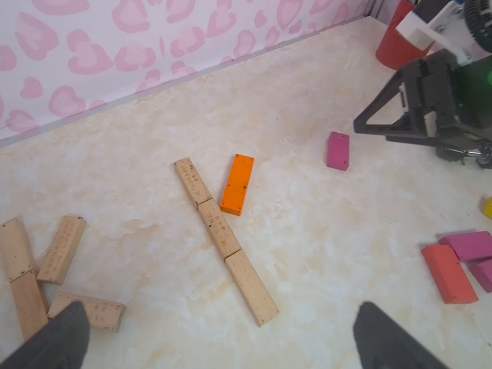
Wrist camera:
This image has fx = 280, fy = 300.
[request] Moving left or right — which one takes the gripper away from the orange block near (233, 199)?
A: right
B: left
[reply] B
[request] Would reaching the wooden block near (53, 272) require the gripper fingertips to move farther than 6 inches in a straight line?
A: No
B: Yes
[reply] B
